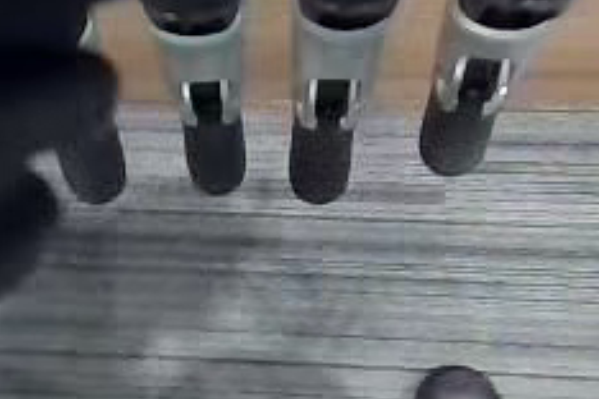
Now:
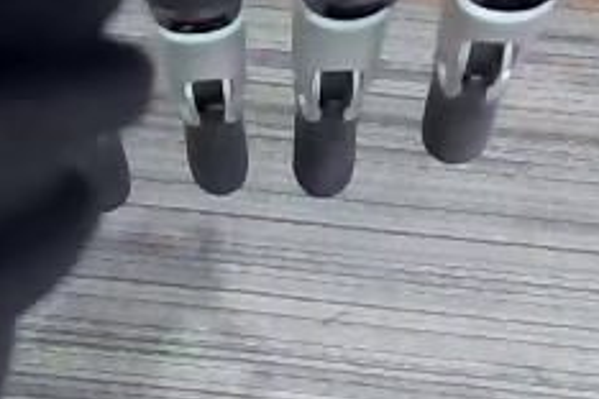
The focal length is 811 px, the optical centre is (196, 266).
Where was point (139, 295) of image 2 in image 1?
out of view
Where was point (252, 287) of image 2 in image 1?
out of view
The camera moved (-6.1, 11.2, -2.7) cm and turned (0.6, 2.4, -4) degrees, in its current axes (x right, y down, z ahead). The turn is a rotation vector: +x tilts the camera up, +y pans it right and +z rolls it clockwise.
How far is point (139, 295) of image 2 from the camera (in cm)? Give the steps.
In image 1: out of view, so can't triangulate
Depth ≈ 60.2 cm
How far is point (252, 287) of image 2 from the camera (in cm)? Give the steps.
In image 1: out of view, so can't triangulate
Depth ≈ 60.5 cm
